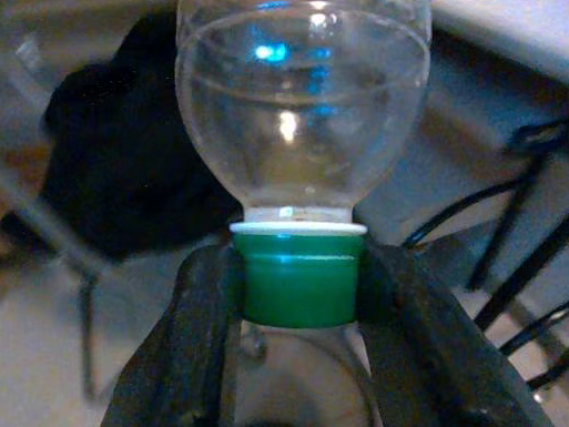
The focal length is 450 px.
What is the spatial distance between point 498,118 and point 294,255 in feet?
0.951

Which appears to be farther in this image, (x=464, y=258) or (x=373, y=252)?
(x=464, y=258)

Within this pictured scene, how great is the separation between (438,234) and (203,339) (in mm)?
662

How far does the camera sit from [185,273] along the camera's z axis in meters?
0.082

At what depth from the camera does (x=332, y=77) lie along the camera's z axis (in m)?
0.096

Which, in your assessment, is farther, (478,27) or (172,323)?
(478,27)

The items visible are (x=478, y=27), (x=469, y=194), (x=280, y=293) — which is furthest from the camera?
(x=469, y=194)

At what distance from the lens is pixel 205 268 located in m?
0.083

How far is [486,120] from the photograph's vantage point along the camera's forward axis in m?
0.333

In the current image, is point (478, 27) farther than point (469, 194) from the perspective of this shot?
No

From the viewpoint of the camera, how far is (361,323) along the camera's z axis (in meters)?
0.099

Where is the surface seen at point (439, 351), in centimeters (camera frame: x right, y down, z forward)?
(2.2, 2.0, 6.5)

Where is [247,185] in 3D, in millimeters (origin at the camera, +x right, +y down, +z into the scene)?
(-9, -6, 103)

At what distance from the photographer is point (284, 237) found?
0.092 m

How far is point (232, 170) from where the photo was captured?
0.341 feet

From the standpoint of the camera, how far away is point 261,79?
97 millimetres

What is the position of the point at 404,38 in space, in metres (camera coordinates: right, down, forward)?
(0.026, -0.039, 0.101)

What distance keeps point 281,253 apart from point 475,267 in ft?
2.719

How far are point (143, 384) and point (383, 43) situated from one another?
0.083 metres

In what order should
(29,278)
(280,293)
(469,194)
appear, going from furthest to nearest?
(29,278) > (469,194) > (280,293)

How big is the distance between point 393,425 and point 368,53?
75 mm

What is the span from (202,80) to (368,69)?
0.037 metres

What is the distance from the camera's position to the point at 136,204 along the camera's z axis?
1.567ft
